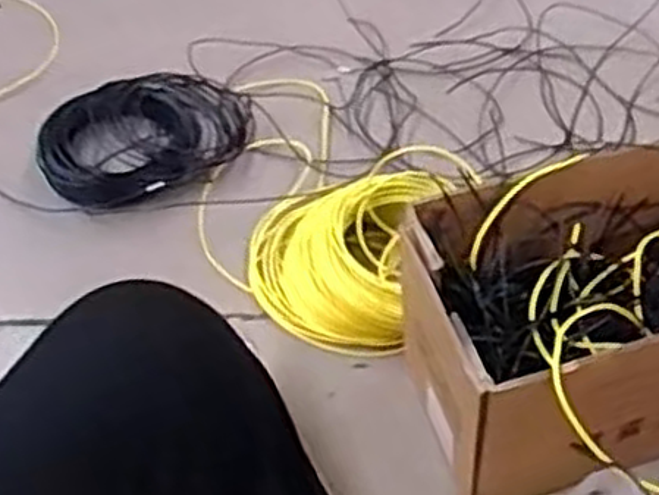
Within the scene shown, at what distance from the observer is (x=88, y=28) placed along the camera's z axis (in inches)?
60.83

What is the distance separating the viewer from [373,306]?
3.484 ft

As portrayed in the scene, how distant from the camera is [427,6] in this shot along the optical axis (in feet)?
5.096

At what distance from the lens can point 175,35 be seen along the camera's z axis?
5.145 feet

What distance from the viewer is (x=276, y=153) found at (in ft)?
4.261

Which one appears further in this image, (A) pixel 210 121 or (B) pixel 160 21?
(B) pixel 160 21

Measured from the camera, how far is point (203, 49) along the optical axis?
55.18 inches

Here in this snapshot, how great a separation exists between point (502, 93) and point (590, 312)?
53.7cm

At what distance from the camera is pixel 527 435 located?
0.858 meters

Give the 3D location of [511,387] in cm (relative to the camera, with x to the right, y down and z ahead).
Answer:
(14.7, 11.2, 80.7)

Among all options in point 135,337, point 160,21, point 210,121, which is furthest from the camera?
point 160,21

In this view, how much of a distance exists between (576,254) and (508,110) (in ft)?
1.443

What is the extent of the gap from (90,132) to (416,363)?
22.48 inches

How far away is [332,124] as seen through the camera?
1321 millimetres

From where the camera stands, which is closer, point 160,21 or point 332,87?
point 332,87

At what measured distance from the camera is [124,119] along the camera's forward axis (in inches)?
52.22

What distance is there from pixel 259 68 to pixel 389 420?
0.580 meters

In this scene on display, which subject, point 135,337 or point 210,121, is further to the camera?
point 210,121

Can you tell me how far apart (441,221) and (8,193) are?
1.963ft

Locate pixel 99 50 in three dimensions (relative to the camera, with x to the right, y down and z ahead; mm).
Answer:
(-349, -298, 1548)

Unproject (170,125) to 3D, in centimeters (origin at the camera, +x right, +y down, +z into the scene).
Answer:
(-20.7, -15.9, 133.0)

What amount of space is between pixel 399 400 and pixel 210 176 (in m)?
0.394

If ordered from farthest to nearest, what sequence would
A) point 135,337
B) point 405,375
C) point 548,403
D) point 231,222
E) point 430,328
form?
point 231,222 → point 405,375 → point 430,328 → point 548,403 → point 135,337
